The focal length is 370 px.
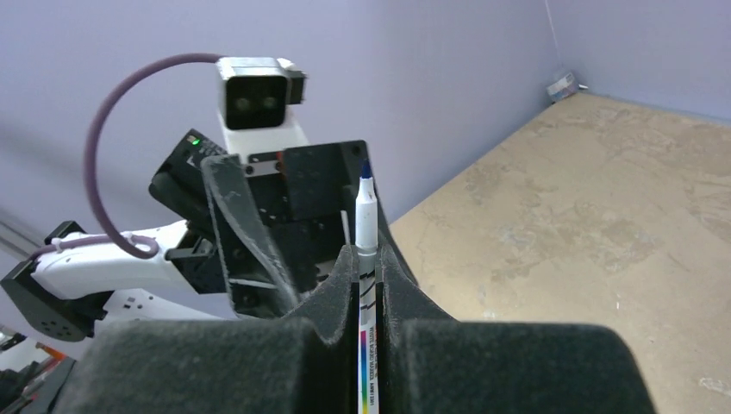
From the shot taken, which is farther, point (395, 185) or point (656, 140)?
point (395, 185)

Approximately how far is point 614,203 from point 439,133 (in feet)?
1.188

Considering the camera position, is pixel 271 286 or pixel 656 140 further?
pixel 656 140

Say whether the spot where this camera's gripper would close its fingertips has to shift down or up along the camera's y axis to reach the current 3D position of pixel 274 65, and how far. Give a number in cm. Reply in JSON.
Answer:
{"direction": "up", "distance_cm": 11.2}

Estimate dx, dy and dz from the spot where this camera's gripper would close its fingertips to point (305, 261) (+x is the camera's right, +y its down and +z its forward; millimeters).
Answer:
(-44, 18, 107)

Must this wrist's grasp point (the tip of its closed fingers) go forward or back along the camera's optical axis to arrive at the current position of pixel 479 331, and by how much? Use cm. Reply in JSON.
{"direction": "back", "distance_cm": 11.6}

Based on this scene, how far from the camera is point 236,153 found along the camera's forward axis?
24.8 centimetres

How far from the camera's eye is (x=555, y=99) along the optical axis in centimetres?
80.5

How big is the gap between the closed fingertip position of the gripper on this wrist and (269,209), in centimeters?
12.9

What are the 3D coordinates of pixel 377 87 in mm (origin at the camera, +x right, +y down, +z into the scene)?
(11, -238, 712)

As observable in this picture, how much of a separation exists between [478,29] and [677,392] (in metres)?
0.652

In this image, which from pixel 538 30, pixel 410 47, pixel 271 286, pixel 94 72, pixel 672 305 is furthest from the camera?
pixel 538 30

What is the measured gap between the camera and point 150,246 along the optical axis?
372 mm

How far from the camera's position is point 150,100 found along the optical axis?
23.69 inches

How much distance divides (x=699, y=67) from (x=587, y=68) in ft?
0.723

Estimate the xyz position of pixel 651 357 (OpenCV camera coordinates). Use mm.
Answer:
(303, 158, 399)

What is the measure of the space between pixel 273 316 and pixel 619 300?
17.09 inches

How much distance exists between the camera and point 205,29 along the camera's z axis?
1.913 ft

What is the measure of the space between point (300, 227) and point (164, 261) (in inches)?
7.44

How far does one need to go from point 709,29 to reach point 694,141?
0.154 meters

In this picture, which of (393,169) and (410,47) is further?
(393,169)

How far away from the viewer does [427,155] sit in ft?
2.657

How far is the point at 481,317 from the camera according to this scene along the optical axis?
0.541 meters

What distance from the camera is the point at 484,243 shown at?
2.084ft

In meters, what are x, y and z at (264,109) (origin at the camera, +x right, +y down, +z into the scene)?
(-0.071, -0.068, 0.245)

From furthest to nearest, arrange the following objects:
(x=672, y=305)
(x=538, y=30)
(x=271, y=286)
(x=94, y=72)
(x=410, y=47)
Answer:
(x=538, y=30) → (x=410, y=47) → (x=94, y=72) → (x=672, y=305) → (x=271, y=286)

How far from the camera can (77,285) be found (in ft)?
1.323
